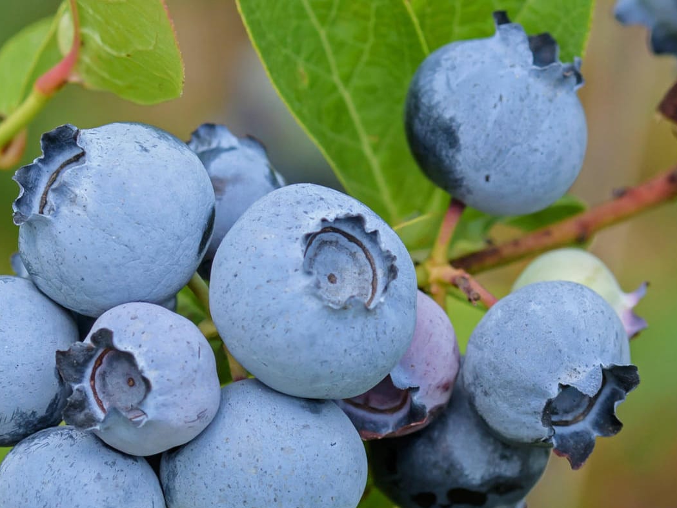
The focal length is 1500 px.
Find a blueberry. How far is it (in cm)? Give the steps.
Position in the image: (314, 293)
Edges: (257, 201), (373, 385)
Size in pixels = √((373 − 257)² + (385 − 201)²) = 218 px
True size ≈ 1.6 cm
Distance = focal length × true size ÷ size in pixels = 1500 × 1.6 ÷ 218 = 11.0 cm
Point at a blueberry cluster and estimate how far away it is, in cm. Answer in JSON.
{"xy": [279, 332], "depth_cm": 10.8}
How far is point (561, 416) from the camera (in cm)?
11.6
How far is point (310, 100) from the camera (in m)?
0.142
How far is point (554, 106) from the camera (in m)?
0.126
